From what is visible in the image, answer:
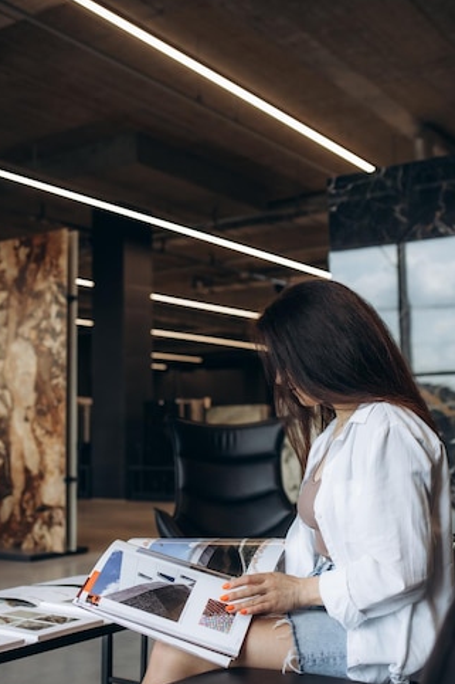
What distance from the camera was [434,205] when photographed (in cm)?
618

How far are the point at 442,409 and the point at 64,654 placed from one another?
3194 mm

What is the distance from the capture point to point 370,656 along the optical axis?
155 cm

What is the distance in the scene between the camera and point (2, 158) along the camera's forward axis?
32.4 feet

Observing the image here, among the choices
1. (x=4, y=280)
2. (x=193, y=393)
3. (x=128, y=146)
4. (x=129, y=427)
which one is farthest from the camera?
(x=193, y=393)

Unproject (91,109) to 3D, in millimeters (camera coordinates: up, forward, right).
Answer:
(2214, 8571, -1300)

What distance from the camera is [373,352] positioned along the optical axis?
1.66 metres

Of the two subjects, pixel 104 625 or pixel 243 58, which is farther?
pixel 243 58

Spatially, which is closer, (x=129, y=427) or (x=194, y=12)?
(x=194, y=12)

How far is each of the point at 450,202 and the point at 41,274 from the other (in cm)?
326

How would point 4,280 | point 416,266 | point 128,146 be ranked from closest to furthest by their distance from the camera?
point 416,266
point 4,280
point 128,146

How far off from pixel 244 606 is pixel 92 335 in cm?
1117

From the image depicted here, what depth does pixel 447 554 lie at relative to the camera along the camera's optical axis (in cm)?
158

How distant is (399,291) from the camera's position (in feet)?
20.6

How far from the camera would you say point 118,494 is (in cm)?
1219

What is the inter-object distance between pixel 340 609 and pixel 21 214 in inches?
417

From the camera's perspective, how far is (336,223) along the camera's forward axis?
658 centimetres

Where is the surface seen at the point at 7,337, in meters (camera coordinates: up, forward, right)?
(0.04, 7.44, -1.81)

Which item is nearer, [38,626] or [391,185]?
[38,626]

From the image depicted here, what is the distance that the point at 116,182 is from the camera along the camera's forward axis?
32.8 feet

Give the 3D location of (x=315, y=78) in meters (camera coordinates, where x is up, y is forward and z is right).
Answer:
(2.33, 7.93, 0.78)

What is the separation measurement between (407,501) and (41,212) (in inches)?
400

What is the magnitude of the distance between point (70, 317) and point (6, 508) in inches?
64.6
